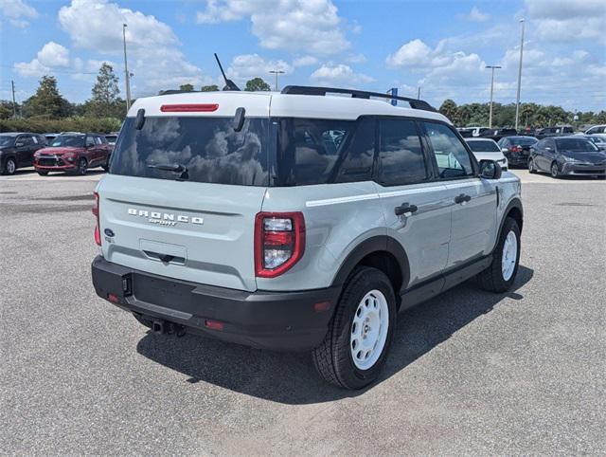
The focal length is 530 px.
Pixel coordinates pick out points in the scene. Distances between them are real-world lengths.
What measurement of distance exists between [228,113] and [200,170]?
1.32 ft

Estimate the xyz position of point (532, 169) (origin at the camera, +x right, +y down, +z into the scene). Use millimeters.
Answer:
(9811, -2529, 22625)

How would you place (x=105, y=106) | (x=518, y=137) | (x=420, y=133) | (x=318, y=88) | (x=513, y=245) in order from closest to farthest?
(x=318, y=88)
(x=420, y=133)
(x=513, y=245)
(x=518, y=137)
(x=105, y=106)

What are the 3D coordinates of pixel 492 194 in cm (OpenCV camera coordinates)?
(193, -34, 539)

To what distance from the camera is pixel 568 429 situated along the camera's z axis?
3.24 metres

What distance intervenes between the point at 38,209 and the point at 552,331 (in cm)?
1140

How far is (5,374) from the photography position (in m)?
3.90

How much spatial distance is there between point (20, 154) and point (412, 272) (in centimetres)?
2269

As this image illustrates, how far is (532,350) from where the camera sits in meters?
4.41

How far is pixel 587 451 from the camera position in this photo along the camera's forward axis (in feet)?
9.87

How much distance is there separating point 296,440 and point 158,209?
169cm

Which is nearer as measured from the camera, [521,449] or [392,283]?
[521,449]

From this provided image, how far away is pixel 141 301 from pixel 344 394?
5.05 ft

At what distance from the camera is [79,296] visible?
18.9 ft

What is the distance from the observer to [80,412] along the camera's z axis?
338 cm

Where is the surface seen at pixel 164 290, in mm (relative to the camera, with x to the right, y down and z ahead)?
(-909, 407, 3471)

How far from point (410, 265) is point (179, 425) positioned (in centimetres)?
203

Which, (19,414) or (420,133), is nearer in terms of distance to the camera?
(19,414)

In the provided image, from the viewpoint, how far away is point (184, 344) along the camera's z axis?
4.47 metres

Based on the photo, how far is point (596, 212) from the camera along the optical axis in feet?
38.8

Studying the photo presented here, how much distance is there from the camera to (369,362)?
3814 mm

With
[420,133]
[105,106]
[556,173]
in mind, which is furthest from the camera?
[105,106]

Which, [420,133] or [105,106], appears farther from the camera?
[105,106]
